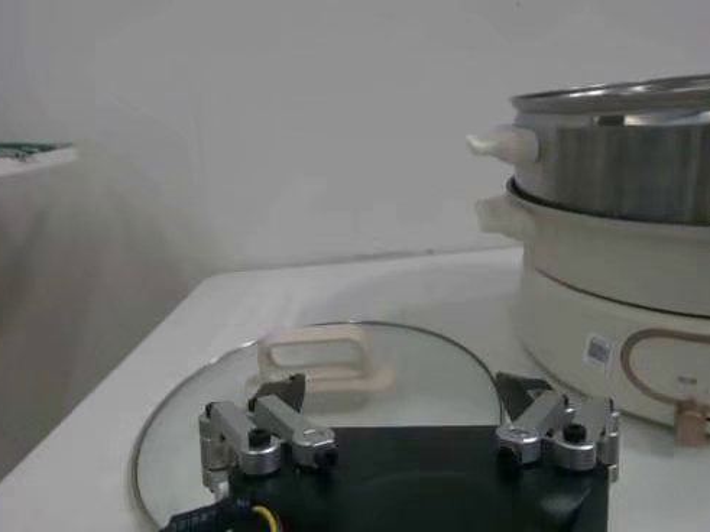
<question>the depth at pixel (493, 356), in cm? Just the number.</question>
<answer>43.2</answer>
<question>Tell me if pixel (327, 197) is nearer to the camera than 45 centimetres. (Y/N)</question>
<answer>N.</answer>
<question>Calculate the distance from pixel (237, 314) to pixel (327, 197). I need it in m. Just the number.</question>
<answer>0.218</answer>
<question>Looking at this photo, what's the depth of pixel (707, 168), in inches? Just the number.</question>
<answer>9.6</answer>
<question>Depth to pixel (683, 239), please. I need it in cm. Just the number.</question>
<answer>26.2</answer>
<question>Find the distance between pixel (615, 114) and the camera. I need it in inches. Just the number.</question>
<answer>10.6</answer>
